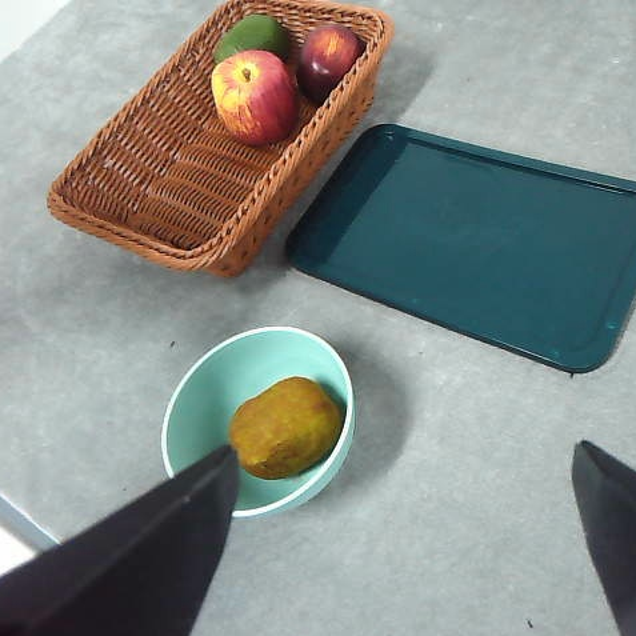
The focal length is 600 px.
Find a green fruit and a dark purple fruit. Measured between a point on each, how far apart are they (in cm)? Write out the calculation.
Green fruit: pixel (255, 35), depth ≈ 54.0 cm
Dark purple fruit: pixel (328, 55), depth ≈ 50.3 cm
Offset in the image plane ≈ 7.8 cm
Depth offset = 54.0 - 50.3 = 3.7 cm
Straight-line distance = sqrt(offset in the image plane^2 + depth offset^2) = sqrt(7.8^2 + 3.7^2) = 8.6 cm
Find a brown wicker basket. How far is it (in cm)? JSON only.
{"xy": [195, 174], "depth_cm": 55.0}
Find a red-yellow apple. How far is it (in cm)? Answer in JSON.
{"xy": [255, 98], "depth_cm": 49.1}
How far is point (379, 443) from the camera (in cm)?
39.7
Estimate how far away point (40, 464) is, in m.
0.440
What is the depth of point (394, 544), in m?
0.363
